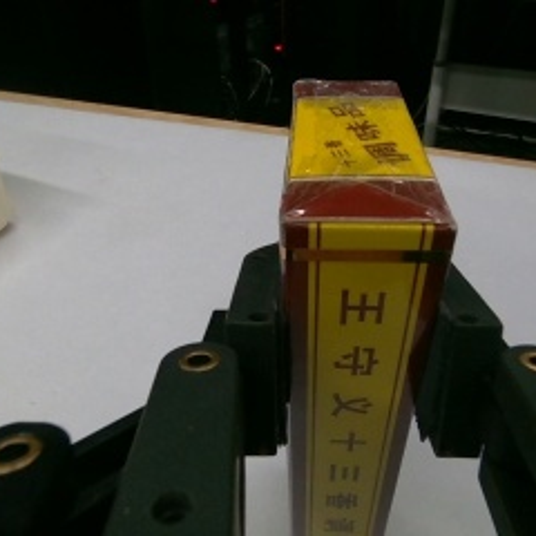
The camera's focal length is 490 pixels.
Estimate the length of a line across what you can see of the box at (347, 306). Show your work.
True size ~ 2.5 cm
Opposite edges: (285, 308), (437, 304)
Apparent size = sqrt((437 - 285)**2 + (308 - 304)**2) = 152 px
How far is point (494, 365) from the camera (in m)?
0.075
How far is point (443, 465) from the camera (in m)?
0.198
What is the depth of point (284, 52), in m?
1.941
